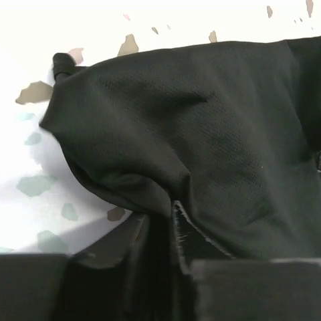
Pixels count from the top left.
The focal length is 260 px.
**Tell me which way, left or right, the TCP should go for the black cloth seen at (225, 134).**
right

**Forward gap along the approach axis between gripper tips and the black cloth seen at (225, 134)? Use metres.**
roughly 0.043 metres

